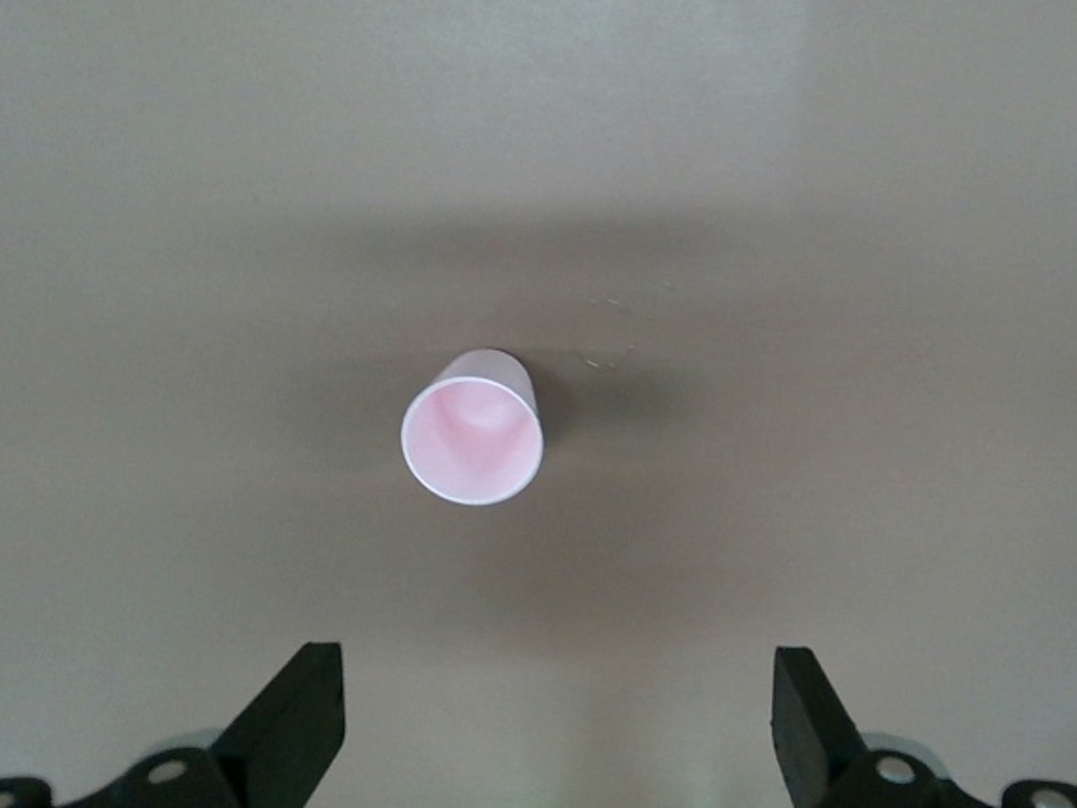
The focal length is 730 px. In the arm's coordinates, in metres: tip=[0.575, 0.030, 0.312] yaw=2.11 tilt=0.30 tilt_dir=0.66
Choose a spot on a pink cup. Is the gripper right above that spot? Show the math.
Pink cup: at (471, 430)
Spot straight below the gripper: (571, 294)
Error right in the picture ≈ -0.067 m
Error up in the picture ≈ -0.082 m
Picture right, in the arm's axes = (cos(yaw), sin(yaw)) = (cos(2.11), sin(2.11)) = (-0.513, 0.858)
Picture up, in the arm's axes = (-sin(yaw), cos(yaw)) = (-0.858, -0.513)
Move = error right × picture right + error up × picture up = -0.067 × (-0.513, 0.858) + (-0.082) × (-0.858, -0.513) = (0.105, -0.015) m
Goal = tip + move = (0.575, 0.030) + (0.105, -0.015) = (0.680, 0.015) m
Length of the move = √(0.105² + (-0.015)²) = 0.106 m
Lined up (within 0.02 m)? 0.106 ≥ 0.02, so no
